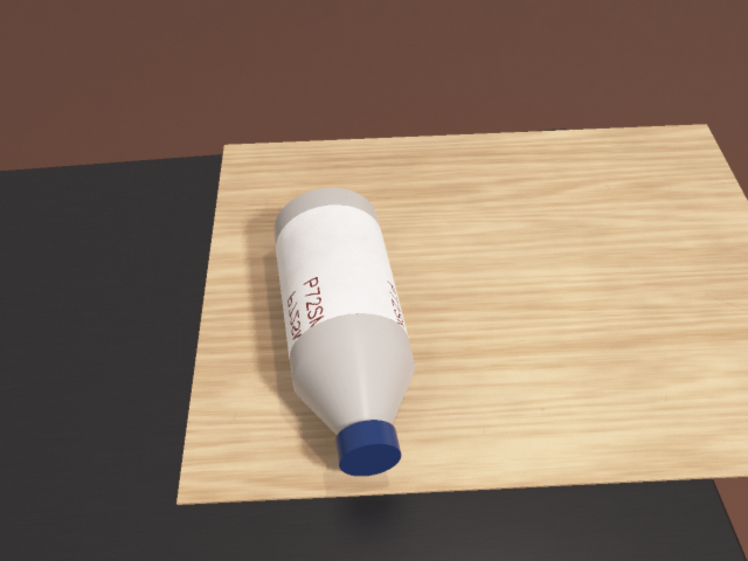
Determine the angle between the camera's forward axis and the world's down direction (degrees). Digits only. 41
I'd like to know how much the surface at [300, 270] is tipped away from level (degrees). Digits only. 38
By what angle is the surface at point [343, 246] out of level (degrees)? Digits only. 9
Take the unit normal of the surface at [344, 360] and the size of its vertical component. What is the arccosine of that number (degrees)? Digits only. 32
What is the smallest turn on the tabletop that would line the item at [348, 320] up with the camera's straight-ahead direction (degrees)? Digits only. 9
